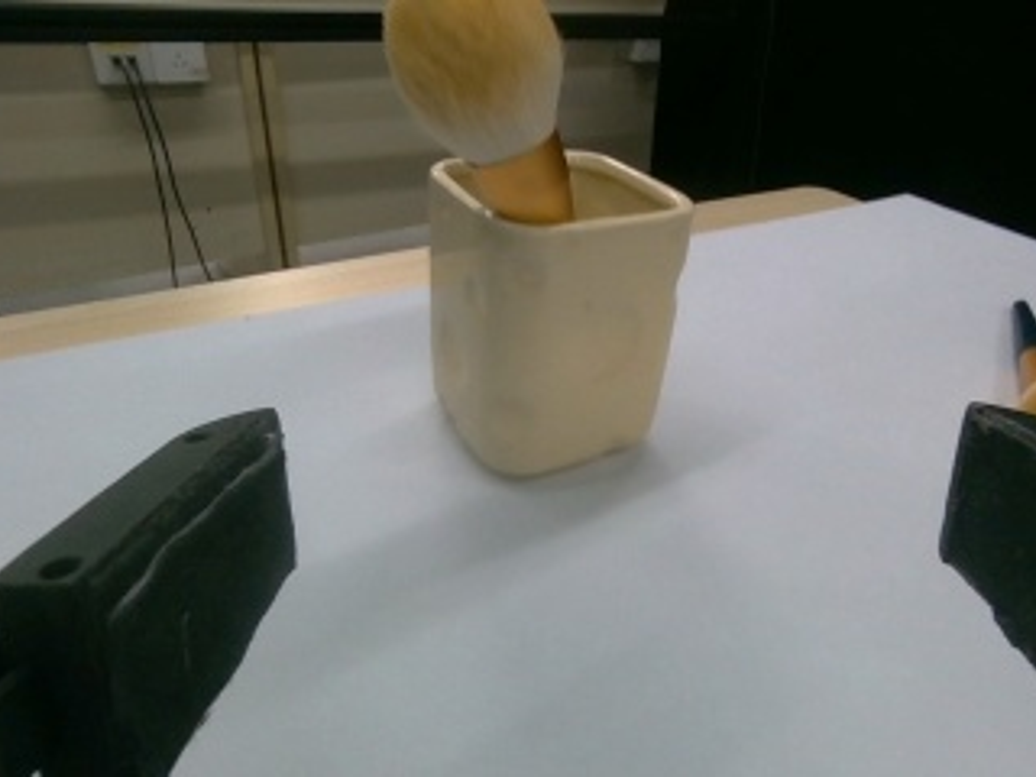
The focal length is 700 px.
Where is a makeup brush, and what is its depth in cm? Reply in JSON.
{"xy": [474, 50], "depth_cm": 17.6}
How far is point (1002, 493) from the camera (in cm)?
8.2
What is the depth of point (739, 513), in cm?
28.1
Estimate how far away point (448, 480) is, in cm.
28.5
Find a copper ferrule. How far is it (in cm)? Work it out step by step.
Position in the image: (526, 182)
Opposite edges: (485, 202), (568, 174)
Span in pixels = √((568 − 485)² + (202 − 174)²) = 88 px
Actual span ≈ 2.8 cm
Depth = focal length × actual span / span in pixels = 700 × 2.8 / 88 = 22.3 cm
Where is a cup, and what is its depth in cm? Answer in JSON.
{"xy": [555, 296], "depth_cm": 23.7}
